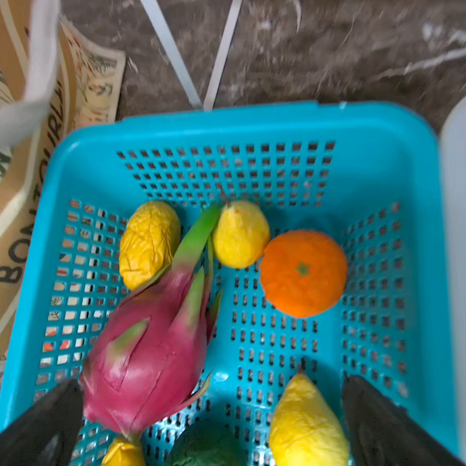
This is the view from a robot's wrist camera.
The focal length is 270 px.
the dark green ball less than 200 millimetres from the end effector fingertips
Reply YES or NO.
YES
How far must the jaws travel forward to reach the level of the pink dragon fruit (mm)? Tell me briefly.
70 millimetres along the approach axis.
Is it an upward or downward move in the gripper's image to point at the yellow pear @ 307,441? Answer in a sentence.
The answer is down.
Moving forward 20 millimetres along where it's aimed, does the hand stay short of the yellow pear @ 307,441? Reply YES or NO.
YES
Does the hand's line of travel pass the pink dragon fruit at a distance of 40 millimetres or less? Reply YES or NO.
NO
